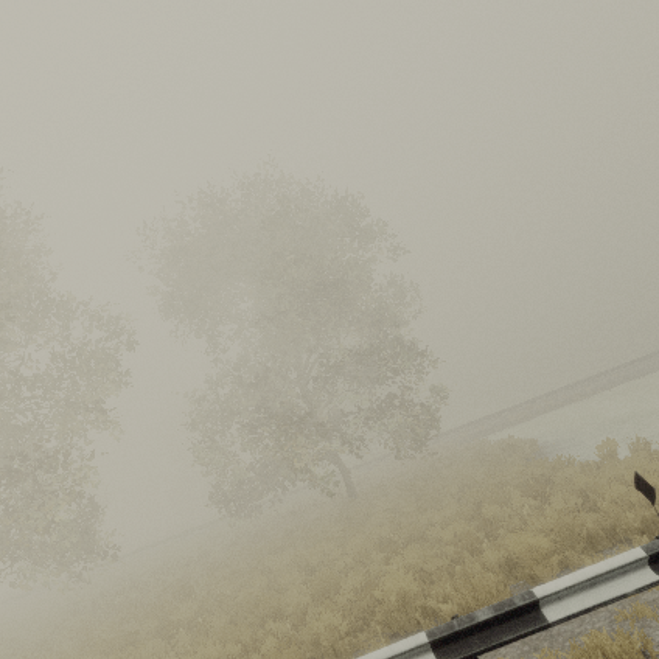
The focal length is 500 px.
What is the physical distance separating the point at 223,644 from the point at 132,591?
35.6 feet

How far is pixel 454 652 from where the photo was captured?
4.56 meters

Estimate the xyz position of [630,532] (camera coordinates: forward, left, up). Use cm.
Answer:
(773, -414, -282)

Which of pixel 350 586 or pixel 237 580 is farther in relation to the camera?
pixel 237 580

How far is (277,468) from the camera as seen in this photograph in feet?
79.9

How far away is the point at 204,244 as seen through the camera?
24214mm

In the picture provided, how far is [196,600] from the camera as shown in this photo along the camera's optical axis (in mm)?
13584

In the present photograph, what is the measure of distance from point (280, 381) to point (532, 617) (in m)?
23.7

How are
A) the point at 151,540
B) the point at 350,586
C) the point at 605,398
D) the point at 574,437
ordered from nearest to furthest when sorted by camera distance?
the point at 350,586
the point at 574,437
the point at 605,398
the point at 151,540

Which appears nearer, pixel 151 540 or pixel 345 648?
pixel 345 648

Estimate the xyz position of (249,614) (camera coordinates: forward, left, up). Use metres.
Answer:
(10.11, 1.67, -5.65)

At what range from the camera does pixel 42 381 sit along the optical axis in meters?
15.8

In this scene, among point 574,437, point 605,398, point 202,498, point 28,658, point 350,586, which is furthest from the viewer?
point 202,498

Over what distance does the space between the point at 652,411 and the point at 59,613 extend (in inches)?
1001

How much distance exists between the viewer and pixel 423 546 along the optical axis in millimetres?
10626

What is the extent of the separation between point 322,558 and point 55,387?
36.4 ft

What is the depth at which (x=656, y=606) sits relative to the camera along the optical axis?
5871mm

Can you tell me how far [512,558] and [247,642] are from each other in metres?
4.55

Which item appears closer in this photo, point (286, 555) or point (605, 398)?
point (286, 555)

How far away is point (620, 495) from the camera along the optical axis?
9040 millimetres

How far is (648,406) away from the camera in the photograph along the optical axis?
74.8ft

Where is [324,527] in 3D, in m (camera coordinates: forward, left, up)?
(17.23, 0.33, -6.62)
